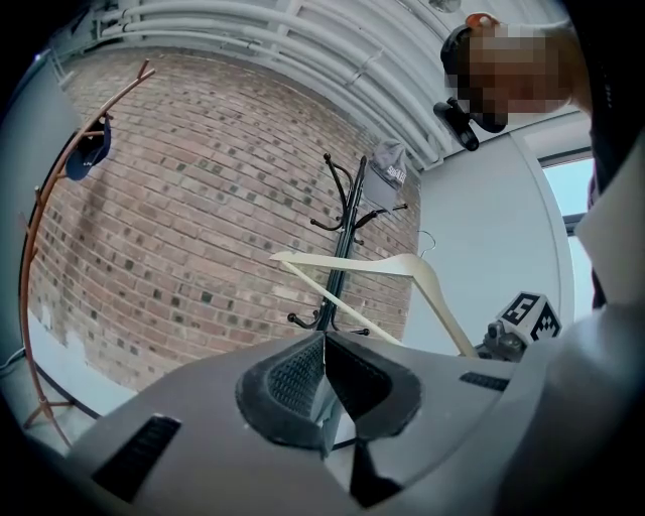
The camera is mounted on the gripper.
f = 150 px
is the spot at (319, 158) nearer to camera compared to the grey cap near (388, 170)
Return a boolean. False
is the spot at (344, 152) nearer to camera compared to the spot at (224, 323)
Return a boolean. False
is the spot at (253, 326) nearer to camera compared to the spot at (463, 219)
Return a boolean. True
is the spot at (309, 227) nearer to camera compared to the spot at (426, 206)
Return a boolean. True
